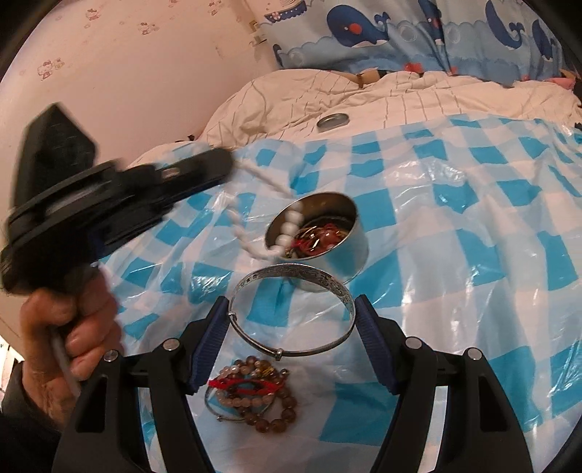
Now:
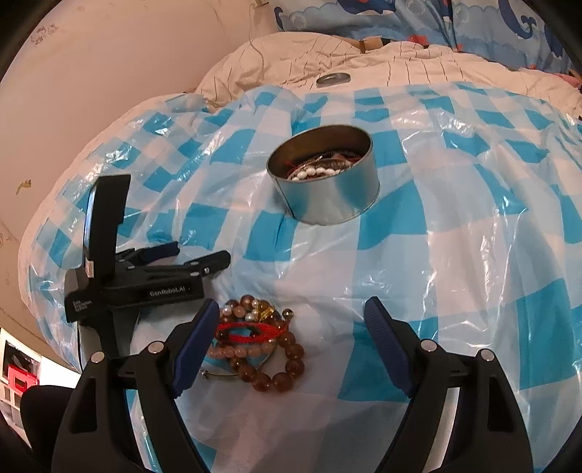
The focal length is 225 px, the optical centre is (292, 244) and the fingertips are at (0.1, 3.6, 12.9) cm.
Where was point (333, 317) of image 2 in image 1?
[320, 378]
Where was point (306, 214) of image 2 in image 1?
[301, 281]
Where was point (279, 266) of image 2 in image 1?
[278, 330]
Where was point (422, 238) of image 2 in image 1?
[399, 309]
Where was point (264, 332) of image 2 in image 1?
[265, 387]
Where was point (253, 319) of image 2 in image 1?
[256, 376]
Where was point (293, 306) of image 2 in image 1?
[289, 367]
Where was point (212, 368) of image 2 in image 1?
[225, 414]
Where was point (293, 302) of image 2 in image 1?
[289, 364]
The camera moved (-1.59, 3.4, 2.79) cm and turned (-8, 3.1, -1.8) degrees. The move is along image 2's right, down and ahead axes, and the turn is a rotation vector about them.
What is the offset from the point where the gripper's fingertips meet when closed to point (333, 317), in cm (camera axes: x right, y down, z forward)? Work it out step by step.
In image 1: (320, 378)
Lens distortion: significant, but it mostly cancels in the depth
With the camera's turn undone = (320, 378) rotated by (8, -3.1, 1.8) degrees = (303, 339)
Disparity in x = 303 - 333 = -30 px
Pixels from centre = 303 - 292 = 11 px
Depth = (focal length * move right - pixels from centre * move ahead) / disparity = (225 * (-1.59) - 11 * 2.79) / (-30) = (-357.75 - 30.69) / (-30) = -388.44 / (-30) = 12.9 cm
Right of the camera: about 2.5 cm
Down from the camera: about 4.5 cm
From the fingertips = (right, down, depth) - fingertips = (2.5, 4.5, 12.9) - (0.1, 3.6, 12.9) = (2.4, 0.9, 0.0) cm
Would closing now pinch that exact spot? maybe
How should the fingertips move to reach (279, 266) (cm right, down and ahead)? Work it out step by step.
In image 1: (278, 330)
Lens distortion: too large to triangulate
Depth: about 18.1 cm
Right of the camera = (x - centre x) * depth / focal length = (279 - 292) * 18.1 / 225 = -1.0 cm
Down from the camera = (y - centre y) * depth / focal length = (266 - 244) * 18.1 / 225 = 1.8 cm
From the fingertips = (right, down, depth) - fingertips = (-1.0, 1.8, 18.1) - (0.1, 3.6, 12.9) = (-1.1, -1.8, 5.2) cm
Would closing now pinch that exact spot? no
